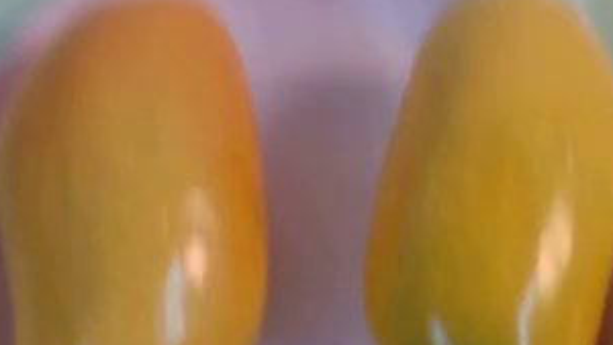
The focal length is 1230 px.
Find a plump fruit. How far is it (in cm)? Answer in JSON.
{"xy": [129, 170], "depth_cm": 28.0}
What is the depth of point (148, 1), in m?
0.308
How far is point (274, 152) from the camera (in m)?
0.350
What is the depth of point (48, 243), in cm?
28.3
